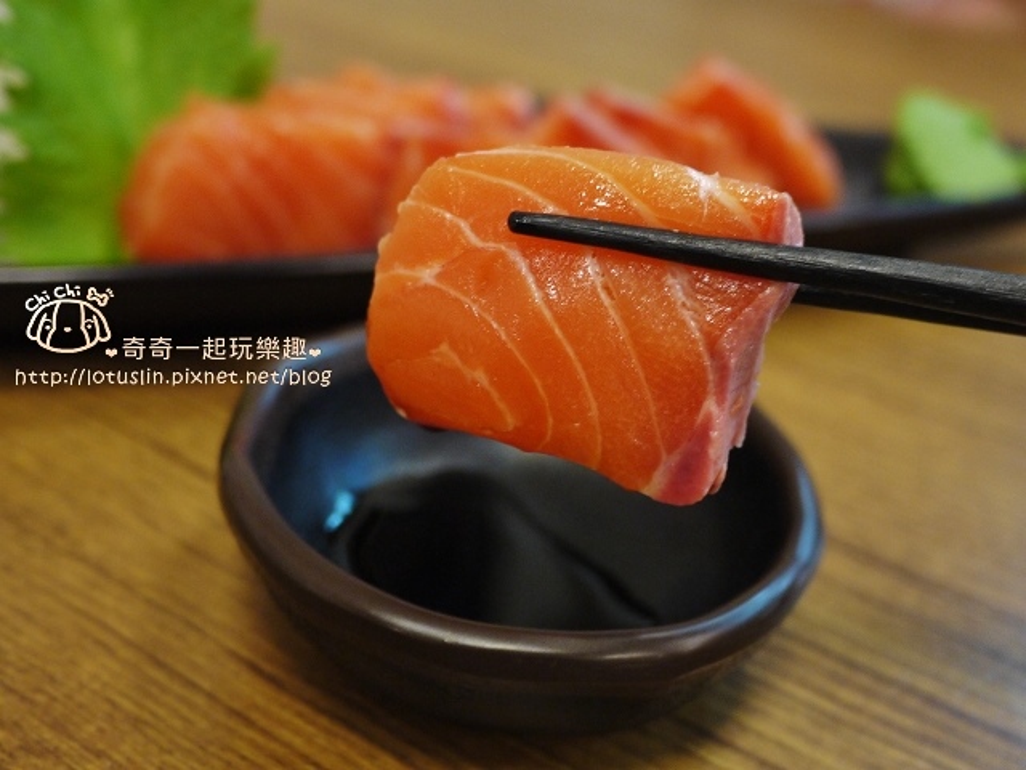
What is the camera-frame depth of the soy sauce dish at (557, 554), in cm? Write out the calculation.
Edge pixels: (218, 458), (814, 573)
Physical size across the view ≈ 10.9 cm
Apparent size = √((814 − 218)² + (573 − 458)²) = 607 px
Focal length ≈ 830 px
Depth = focal length × physical size ÷ apparent size = 830 × 10.9 ÷ 607 = 14.9 cm
